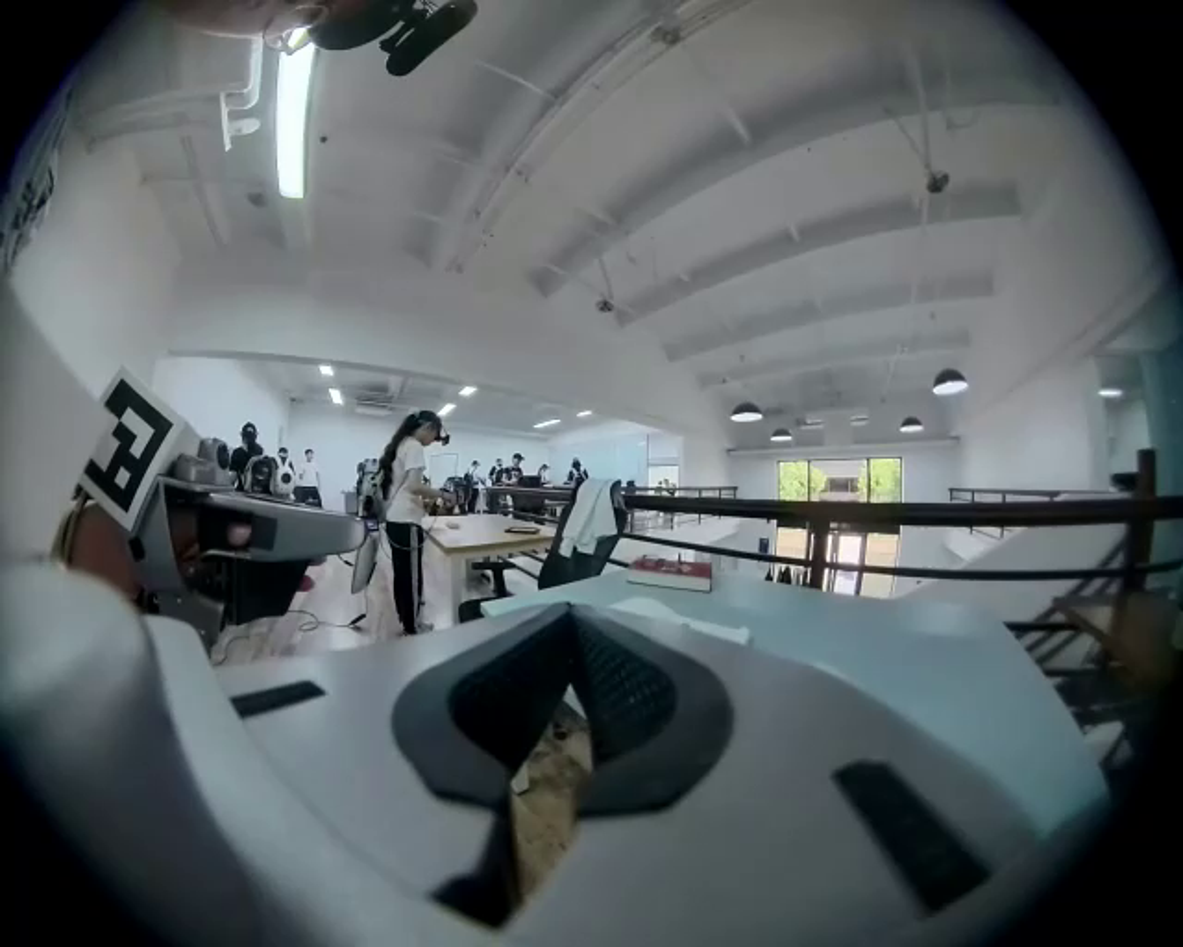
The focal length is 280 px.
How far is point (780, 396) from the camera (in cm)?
539.8
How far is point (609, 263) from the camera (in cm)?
291.9
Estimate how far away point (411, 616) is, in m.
1.595
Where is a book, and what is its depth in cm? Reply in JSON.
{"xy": [647, 570], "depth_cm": 87.8}
